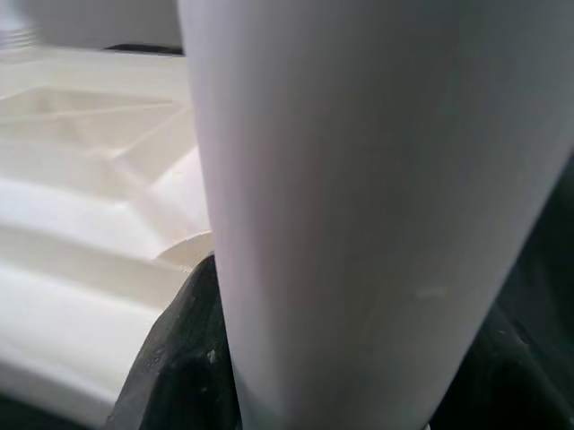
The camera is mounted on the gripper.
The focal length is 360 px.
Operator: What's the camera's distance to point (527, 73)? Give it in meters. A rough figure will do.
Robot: 0.05 m
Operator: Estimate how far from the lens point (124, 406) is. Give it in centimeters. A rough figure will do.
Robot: 5 cm
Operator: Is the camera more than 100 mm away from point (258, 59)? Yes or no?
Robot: no
